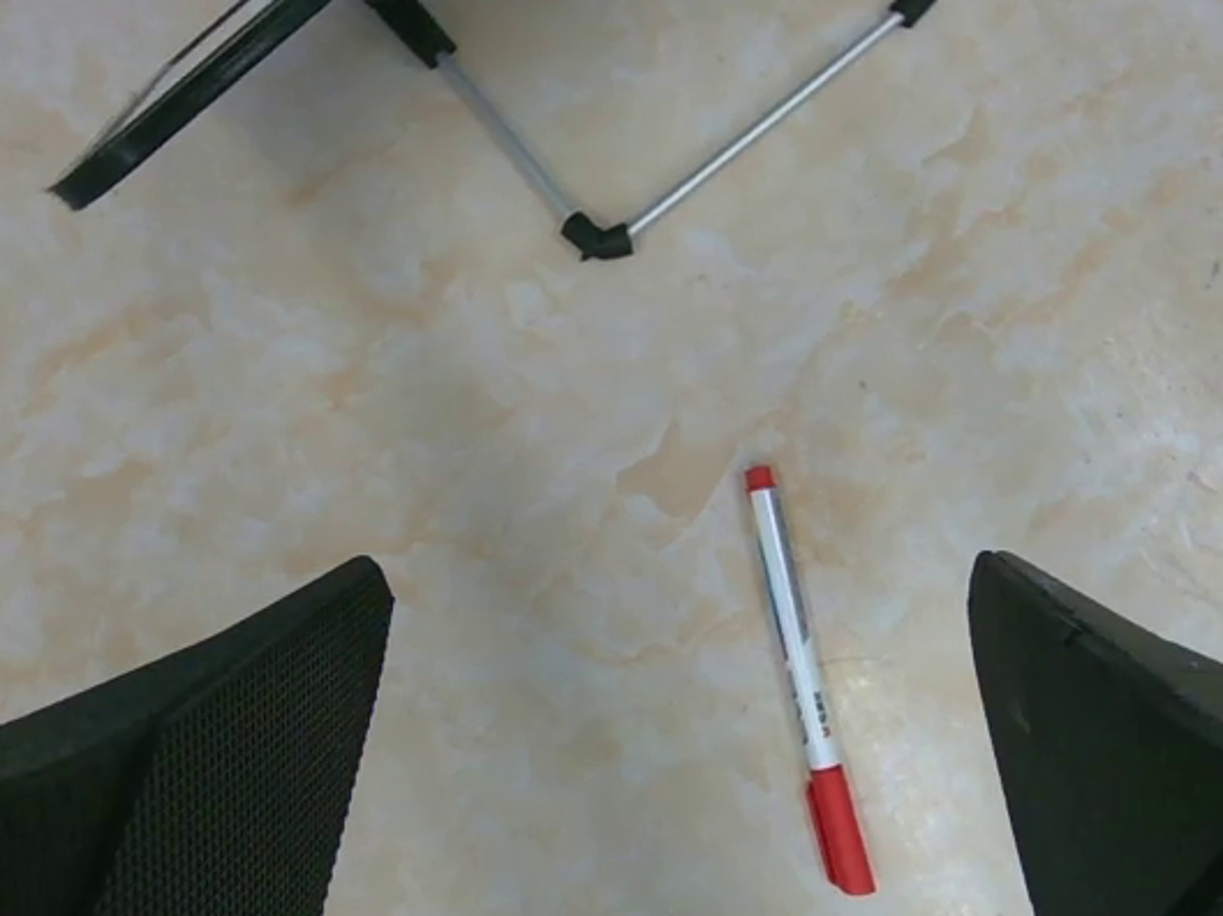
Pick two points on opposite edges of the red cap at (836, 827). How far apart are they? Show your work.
Physical size: about 4.0 cm
Opposite edges: (821, 771), (854, 894)
Size in pixels = sqrt((854 - 821)^2 + (894 - 771)^2) = 127 px
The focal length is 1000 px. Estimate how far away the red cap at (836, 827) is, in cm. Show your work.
Depth = focal length * physical size / size in pixels = 1000 * 4.0 / 127 = 31.5 cm
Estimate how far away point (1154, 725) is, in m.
0.090
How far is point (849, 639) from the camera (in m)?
0.333
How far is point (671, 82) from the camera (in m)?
0.350
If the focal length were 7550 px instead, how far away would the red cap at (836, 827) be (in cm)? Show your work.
Depth = focal length * physical size / size in pixels = 7550 * 4.0 / 127 = 237.8 cm
